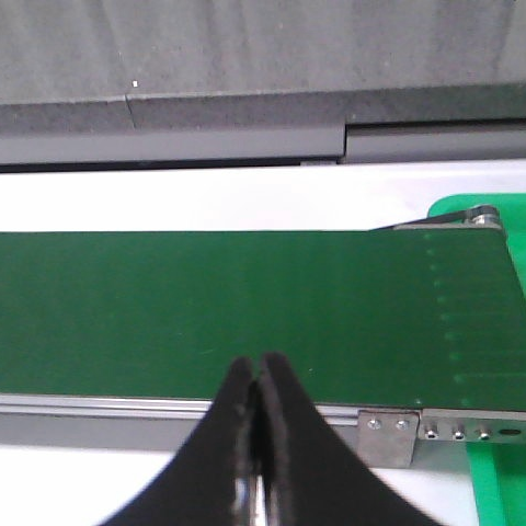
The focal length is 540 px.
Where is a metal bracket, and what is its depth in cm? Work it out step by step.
Pixel: (386, 430)
Edge pixels: (358, 438), (415, 438)
Span in pixels = 415 - 358 = 57 px
Actual span ≈ 3.3 cm
Depth = focal length · actual span / span in pixels = 540 · 3.3 / 57 = 31.3 cm
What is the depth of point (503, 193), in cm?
52.7
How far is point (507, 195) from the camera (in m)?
0.48
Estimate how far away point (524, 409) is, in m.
0.30
